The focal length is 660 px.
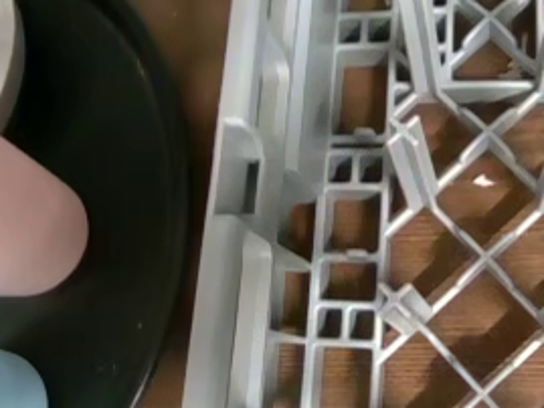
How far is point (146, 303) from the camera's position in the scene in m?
0.32

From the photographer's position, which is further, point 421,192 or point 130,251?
point 130,251

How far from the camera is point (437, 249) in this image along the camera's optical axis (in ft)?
0.92

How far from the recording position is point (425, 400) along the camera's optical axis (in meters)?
0.27

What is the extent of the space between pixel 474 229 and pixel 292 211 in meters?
0.08

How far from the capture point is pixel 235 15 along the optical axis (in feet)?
0.74

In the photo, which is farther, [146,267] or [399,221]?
[146,267]

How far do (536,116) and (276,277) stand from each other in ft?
0.45

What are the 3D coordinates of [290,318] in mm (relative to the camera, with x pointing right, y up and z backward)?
(9, -50, -288)

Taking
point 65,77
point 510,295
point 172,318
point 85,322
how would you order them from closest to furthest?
point 510,295
point 172,318
point 85,322
point 65,77

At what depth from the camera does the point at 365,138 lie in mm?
286

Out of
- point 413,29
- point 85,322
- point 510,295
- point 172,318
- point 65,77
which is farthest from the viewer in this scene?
point 65,77

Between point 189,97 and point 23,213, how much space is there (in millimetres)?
105

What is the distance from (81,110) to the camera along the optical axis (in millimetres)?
359

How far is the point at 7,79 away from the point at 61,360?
0.14 meters

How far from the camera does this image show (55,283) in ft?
1.06

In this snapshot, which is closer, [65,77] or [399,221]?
[399,221]

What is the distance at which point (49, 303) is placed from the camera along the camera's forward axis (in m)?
0.33

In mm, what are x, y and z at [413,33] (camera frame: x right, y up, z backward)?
(52, 63, -238)

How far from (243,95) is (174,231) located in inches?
4.47

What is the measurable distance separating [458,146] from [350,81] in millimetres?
63

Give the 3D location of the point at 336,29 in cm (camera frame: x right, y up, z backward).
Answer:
(3.1, 8.2, -30.8)

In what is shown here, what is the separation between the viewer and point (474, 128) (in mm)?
273
